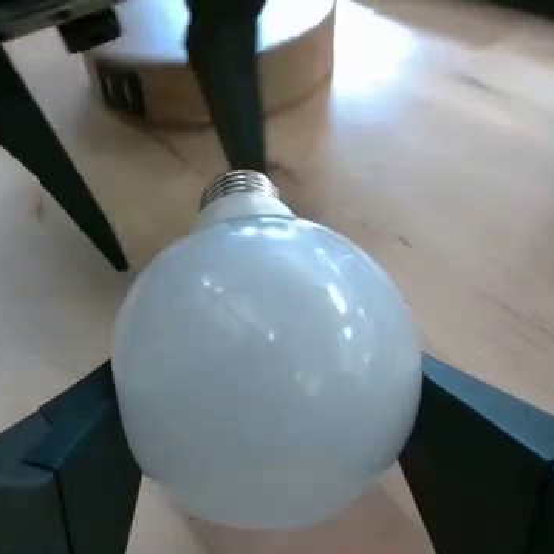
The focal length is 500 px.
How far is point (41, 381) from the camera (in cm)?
16.1
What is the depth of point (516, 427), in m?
0.067
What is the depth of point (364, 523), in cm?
12.2
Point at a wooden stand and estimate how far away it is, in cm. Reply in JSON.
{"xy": [300, 78], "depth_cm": 25.3}
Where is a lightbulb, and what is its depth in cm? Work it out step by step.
Pixel: (260, 372)
Opposite edges: (139, 274), (384, 468)
Apparent span = √((384 − 139)² + (468 − 274)²) = 313 px
Real span ≈ 5.1 cm
Depth = focal length × real span ÷ apparent span = 500 × 5.1 ÷ 313 = 8.1 cm
